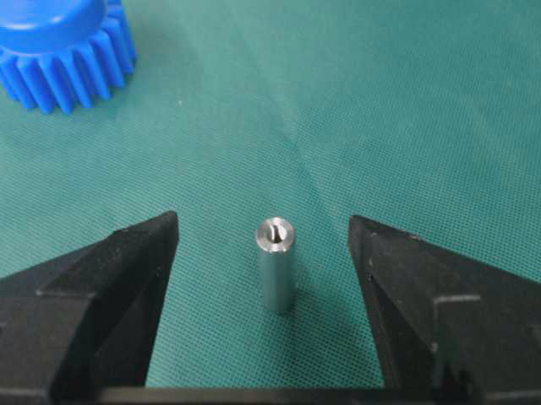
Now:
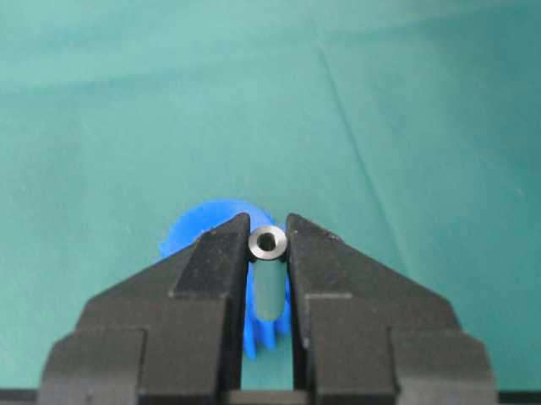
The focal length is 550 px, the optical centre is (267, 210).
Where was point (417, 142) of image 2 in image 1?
out of view
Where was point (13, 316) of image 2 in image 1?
out of view
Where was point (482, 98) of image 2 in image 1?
out of view
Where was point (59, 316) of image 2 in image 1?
out of view
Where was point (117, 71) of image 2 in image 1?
out of view
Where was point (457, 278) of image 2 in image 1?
[286, 29]
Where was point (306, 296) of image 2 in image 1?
on the gripper
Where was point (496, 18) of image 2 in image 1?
out of view
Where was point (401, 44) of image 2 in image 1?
out of view
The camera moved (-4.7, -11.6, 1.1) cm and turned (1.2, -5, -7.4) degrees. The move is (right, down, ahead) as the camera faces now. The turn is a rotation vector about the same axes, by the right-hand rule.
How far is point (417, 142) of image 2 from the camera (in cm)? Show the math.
In image 1: out of view, so can't triangulate
Estimated depth ≈ 31.3 cm
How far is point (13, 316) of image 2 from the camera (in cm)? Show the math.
In image 1: out of view, so can't triangulate
Estimated depth ≈ 26.2 cm
